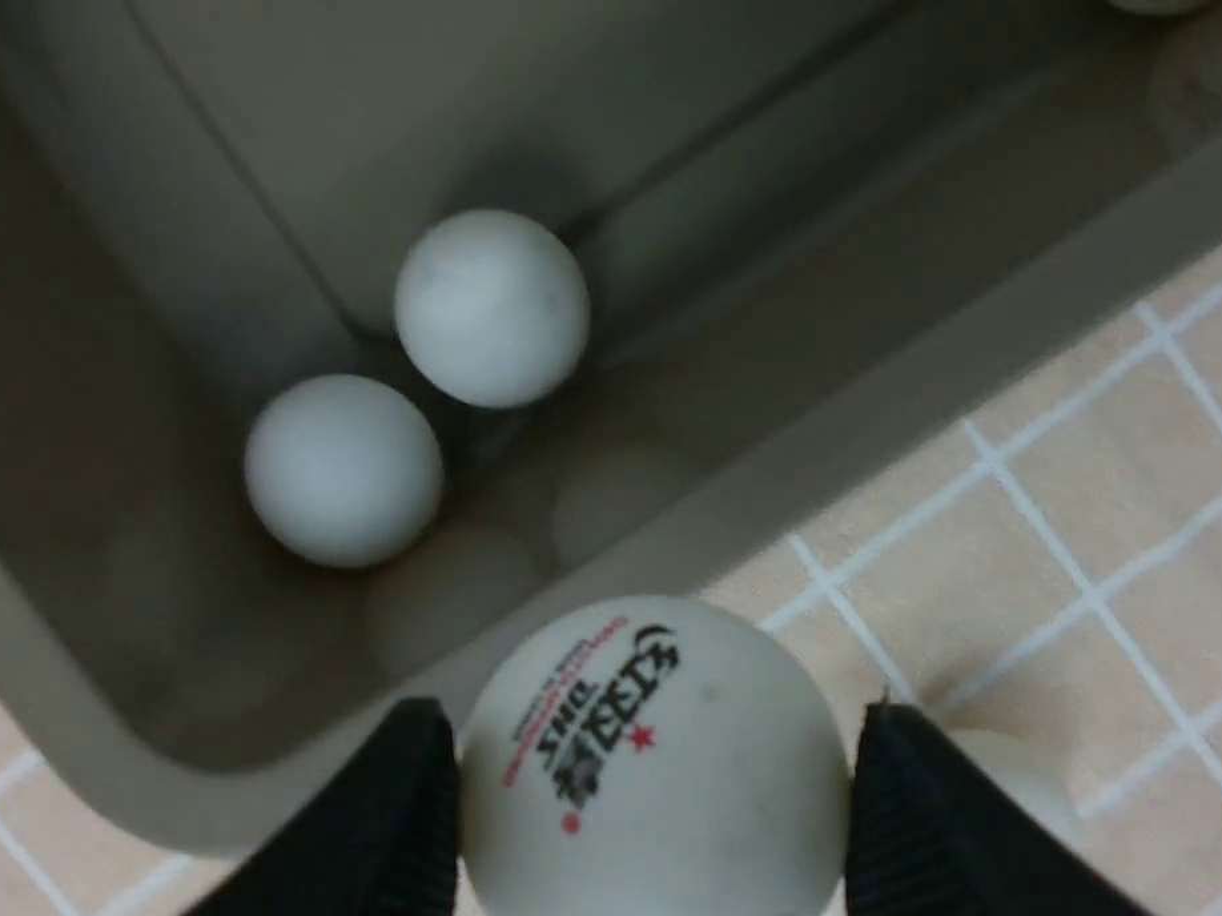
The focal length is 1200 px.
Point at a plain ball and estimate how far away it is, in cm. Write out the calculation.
Position in the image: (342, 467)
Edges: (273, 400), (413, 540)
Size in pixels = √((413 − 273)² + (540 − 400)²) = 198 px
Actual size ≈ 4.0 cm
Depth = focal length × actual size / size in pixels = 1200 × 4.0 / 198 = 24.2 cm
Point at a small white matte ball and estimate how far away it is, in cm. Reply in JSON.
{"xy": [652, 787], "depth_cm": 10.2}
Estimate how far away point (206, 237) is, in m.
0.27
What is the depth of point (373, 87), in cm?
26.6
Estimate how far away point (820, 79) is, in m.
0.27
